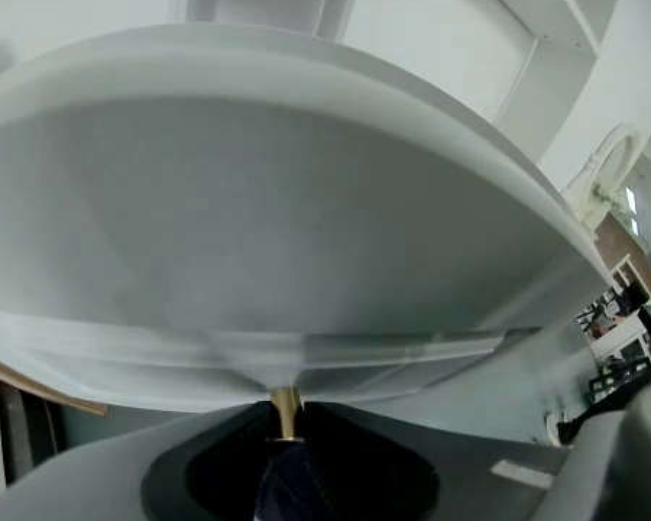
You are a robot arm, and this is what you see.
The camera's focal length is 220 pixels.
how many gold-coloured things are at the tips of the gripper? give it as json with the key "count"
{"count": 1}
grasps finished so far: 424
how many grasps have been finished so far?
424 grasps have been finished so far.
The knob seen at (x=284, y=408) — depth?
8.5 cm.
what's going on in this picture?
a black-tipped gripper is up against a gold metal piece on a big pale surface, with a cluttered room off to the right.
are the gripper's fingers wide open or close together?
close together
